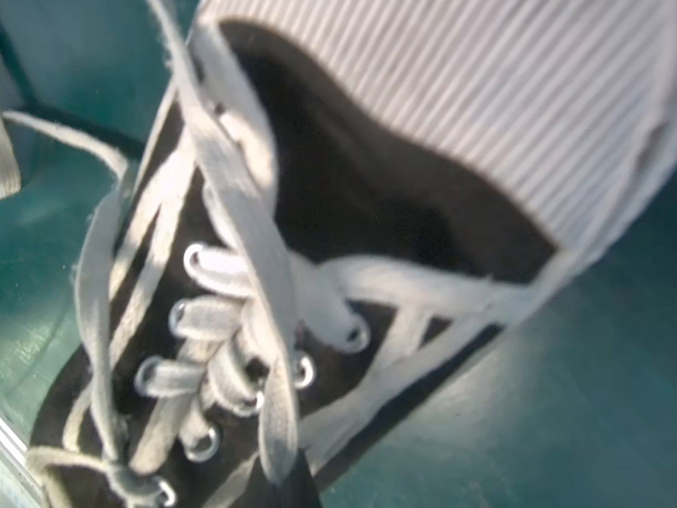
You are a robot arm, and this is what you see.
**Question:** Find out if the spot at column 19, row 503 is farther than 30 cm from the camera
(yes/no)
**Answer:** yes

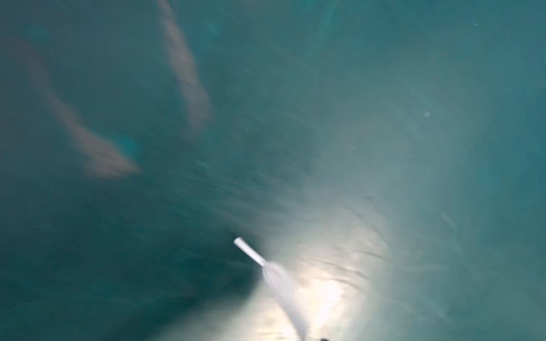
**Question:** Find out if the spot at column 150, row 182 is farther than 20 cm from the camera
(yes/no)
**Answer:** no

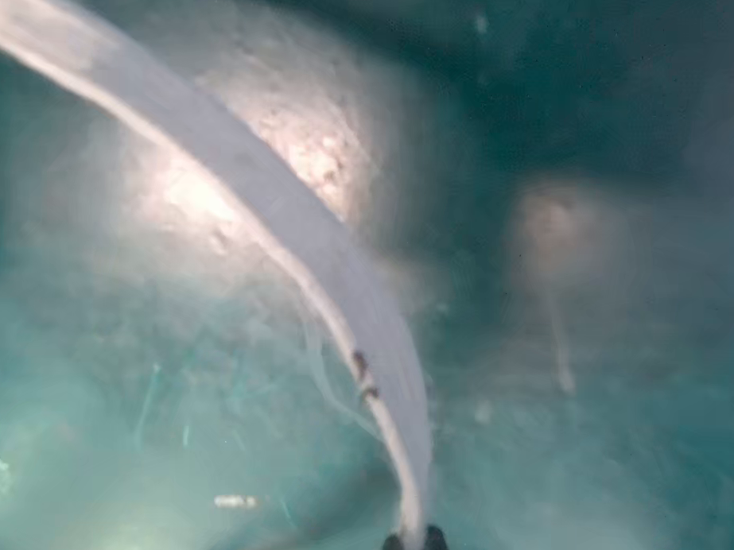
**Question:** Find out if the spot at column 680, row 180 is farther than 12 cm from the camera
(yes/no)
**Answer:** no

